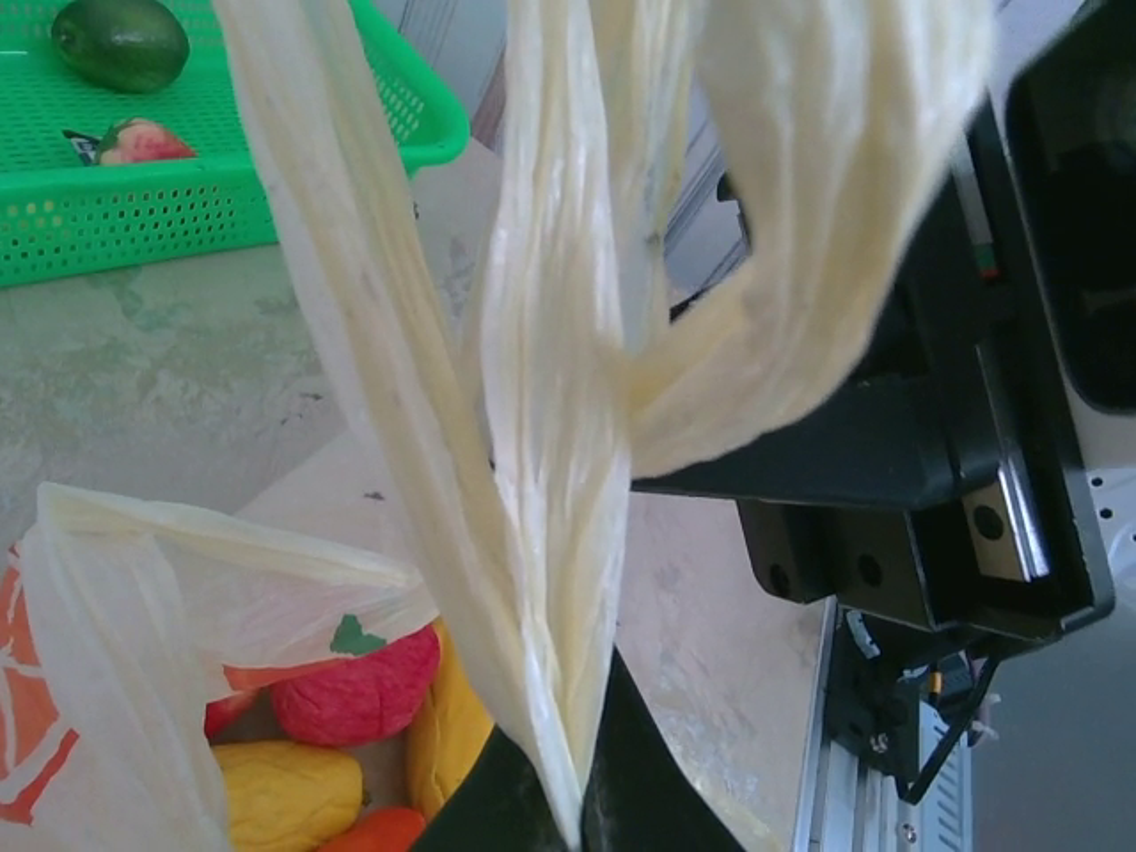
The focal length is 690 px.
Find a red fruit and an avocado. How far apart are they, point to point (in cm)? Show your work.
Red fruit: at (357, 702), depth ≈ 29.3 cm
Avocado: at (128, 45), depth ≈ 45.3 cm
Difference across the image ≈ 42.0 cm
Depth difference = 45.3 − 29.3 = 16.0 cm
Distance = √(difference across the image² + depth difference²) = √(42.0² + 16.0²) = 44.9 cm
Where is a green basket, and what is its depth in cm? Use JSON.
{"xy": [73, 217], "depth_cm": 34.3}
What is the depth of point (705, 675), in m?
0.427
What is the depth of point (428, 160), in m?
0.452
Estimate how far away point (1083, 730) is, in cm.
54.8
